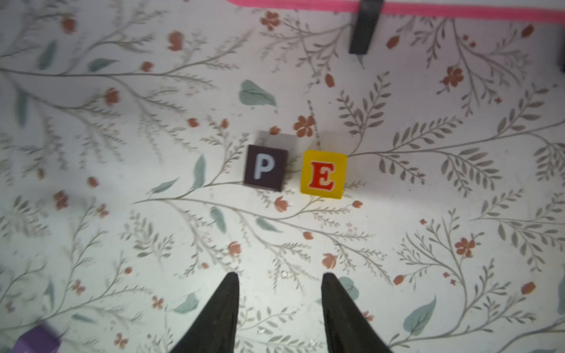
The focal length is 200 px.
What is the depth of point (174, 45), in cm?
16.6
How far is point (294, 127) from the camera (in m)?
0.156
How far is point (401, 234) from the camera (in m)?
0.149
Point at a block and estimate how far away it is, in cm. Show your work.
Position in the image: (324, 166)
Edges: (320, 196), (326, 152)
Size in the image = sqrt((326 - 320)^2 + (196 - 152)^2) = 44 px
Real size: about 2.8 cm
Depth = focal length * real size / size in the image = 200 * 2.8 / 44 = 12.7 cm
